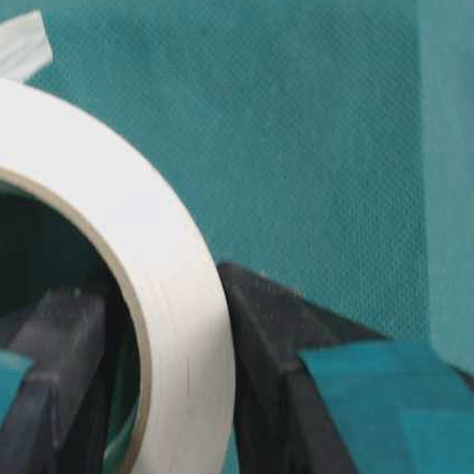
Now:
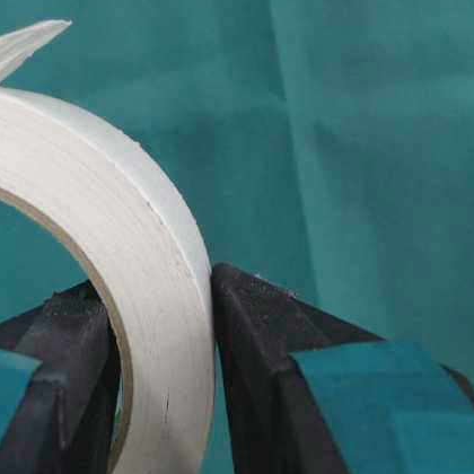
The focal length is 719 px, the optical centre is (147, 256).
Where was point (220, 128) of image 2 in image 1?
out of view
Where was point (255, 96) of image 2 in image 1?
out of view
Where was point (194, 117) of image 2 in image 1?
out of view
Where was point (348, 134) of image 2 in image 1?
out of view
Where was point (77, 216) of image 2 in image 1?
moved
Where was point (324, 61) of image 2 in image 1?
out of view
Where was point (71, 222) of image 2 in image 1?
moved
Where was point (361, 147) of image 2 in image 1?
out of view
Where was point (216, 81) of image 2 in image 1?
out of view
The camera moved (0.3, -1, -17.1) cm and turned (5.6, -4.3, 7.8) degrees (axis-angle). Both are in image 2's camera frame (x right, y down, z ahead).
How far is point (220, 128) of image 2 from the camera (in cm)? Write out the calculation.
Same point in image 1: out of view, so can't triangulate
Depth by eye ≈ 35.2 cm
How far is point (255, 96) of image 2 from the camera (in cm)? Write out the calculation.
Same point in image 1: out of view, so can't triangulate
Depth by eye ≈ 35.1 cm
